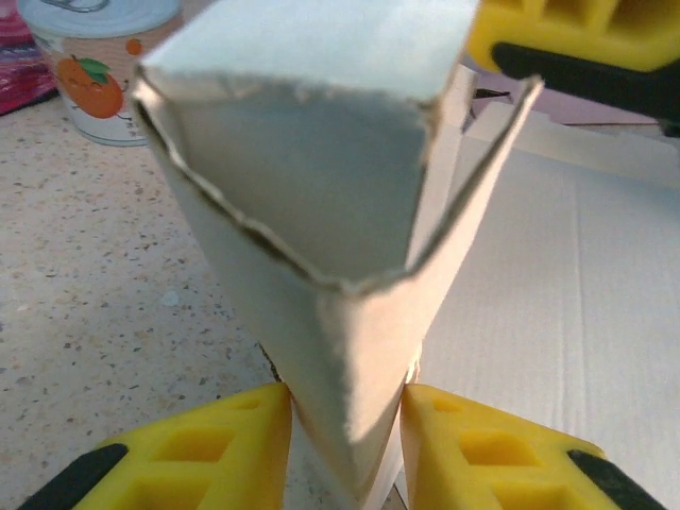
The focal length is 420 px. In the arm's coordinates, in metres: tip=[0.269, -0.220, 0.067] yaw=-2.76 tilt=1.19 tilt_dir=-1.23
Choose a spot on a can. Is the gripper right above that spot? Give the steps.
Can: pixel (90, 41)
Going straight down, the gripper lands at: (328, 470)
Gap right in the image ≈ -0.120 m
Gap up in the image ≈ 0.160 m
Image right, in the arm's axes = (cos(yaw), sin(yaw)) = (cos(-2.76), sin(-2.76)) = (-0.928, -0.372)
Image up, in the arm's axes = (-sin(yaw), cos(yaw)) = (0.372, -0.928)
Move = gap right * image right + gap up * image up = -0.120 * (-0.928, -0.372) + 0.160 * (0.372, -0.928) = (0.171, -0.104) m
Goal = tip + move = (0.269, -0.220) + (0.171, -0.104) = (0.440, -0.324) m
Distance to move = sqrt(0.171^2 + (-0.104)^2) = 0.200 m
Lined up (within 0.02 m)? 0.200 >= 0.02, so no
